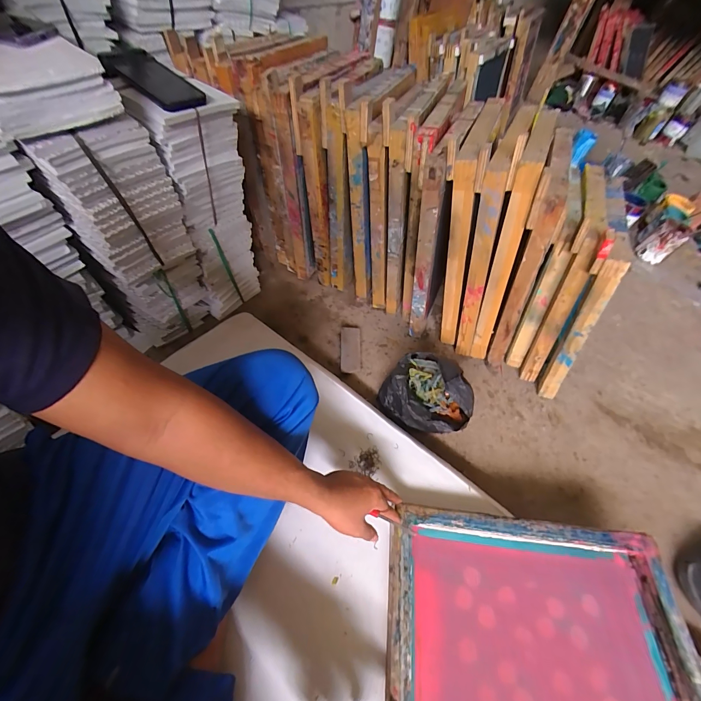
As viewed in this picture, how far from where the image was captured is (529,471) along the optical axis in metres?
0.749

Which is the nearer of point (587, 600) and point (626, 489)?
point (587, 600)

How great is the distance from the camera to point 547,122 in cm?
67.0

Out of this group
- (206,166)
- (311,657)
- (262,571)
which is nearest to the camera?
(311,657)

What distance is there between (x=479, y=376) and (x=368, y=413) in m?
0.346

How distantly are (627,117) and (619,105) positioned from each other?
0.384 ft

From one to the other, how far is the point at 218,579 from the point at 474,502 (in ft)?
1.433

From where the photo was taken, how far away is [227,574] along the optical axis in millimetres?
449

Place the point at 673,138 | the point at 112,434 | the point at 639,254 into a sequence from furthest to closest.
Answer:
the point at 673,138 > the point at 639,254 > the point at 112,434

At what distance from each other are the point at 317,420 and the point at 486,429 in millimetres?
412

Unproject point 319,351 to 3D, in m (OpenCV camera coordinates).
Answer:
(-0.081, 0.004, 0.869)

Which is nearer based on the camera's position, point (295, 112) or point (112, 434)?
point (112, 434)

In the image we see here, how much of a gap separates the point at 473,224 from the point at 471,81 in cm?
86.5

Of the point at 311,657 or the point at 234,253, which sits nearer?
the point at 311,657

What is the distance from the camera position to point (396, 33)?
118.0 cm

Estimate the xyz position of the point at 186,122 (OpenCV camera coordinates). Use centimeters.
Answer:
(-27.3, -38.2, 55.6)

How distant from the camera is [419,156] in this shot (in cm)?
62.1

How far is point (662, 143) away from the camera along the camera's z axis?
1733 mm

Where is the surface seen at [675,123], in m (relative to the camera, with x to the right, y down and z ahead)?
(1.632, -1.141, 1.671)

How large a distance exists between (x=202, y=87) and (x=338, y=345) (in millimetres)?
595

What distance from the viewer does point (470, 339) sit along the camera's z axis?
0.849 metres

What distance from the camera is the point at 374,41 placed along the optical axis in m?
1.236

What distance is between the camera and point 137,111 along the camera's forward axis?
53.1 cm
